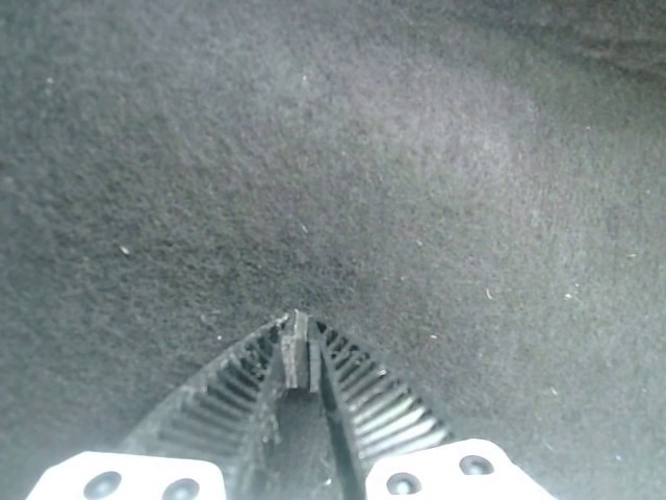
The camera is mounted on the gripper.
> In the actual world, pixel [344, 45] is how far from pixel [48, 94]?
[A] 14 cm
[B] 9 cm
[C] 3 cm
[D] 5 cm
B
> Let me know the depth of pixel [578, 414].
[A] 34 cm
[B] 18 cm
B
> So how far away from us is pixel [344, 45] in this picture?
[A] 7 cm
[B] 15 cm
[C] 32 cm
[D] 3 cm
B
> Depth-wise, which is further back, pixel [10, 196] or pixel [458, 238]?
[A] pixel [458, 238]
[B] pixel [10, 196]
A
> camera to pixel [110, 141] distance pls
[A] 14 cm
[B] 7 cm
A
